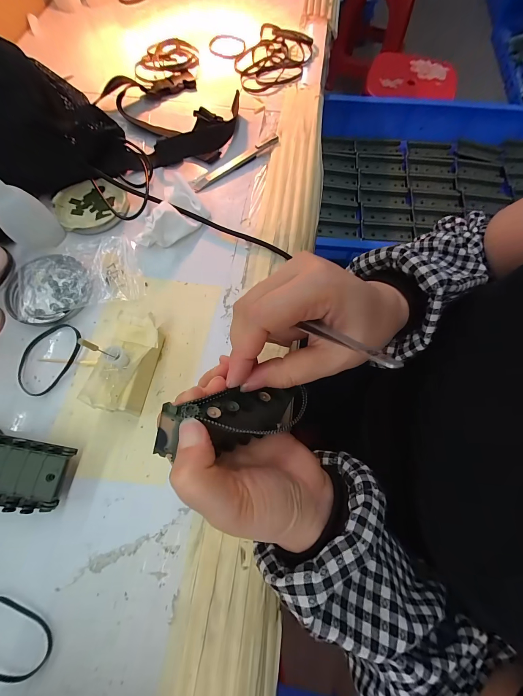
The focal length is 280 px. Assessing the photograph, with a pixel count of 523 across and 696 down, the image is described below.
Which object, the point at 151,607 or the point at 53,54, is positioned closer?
the point at 151,607

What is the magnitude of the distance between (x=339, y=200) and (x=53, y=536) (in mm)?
633

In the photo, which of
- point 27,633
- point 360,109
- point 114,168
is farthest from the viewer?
point 360,109

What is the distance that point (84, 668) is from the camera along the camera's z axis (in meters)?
0.190

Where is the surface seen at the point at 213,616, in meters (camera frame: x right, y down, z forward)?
(-0.034, 0.188, 0.194)

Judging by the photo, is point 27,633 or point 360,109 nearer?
point 27,633

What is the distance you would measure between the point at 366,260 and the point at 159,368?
0.206m

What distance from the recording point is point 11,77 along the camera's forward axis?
0.879 ft

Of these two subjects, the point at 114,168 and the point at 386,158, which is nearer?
the point at 114,168

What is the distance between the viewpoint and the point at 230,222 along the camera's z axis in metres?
0.319

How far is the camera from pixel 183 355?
26.6cm

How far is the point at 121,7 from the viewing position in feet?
1.638

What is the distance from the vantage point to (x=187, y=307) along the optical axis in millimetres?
286

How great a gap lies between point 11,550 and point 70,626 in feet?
0.234

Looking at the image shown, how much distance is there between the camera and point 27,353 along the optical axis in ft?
0.863

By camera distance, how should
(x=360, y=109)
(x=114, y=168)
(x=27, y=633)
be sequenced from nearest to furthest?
(x=27, y=633)
(x=114, y=168)
(x=360, y=109)

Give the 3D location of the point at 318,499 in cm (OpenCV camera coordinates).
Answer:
(3.4, 9.2, 16.9)

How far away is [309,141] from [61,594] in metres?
0.518

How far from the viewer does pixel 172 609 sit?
201 mm

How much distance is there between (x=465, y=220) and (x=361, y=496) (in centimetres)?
29.3

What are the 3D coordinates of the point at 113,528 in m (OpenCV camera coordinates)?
(-0.115, 0.141, 0.218)

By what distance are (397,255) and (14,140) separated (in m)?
0.383

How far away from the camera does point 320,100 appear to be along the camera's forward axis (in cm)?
40.2
